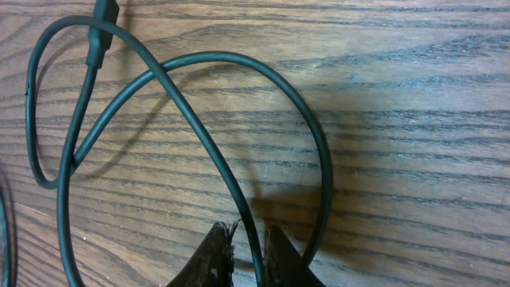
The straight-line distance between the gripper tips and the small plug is 12.1 cm.
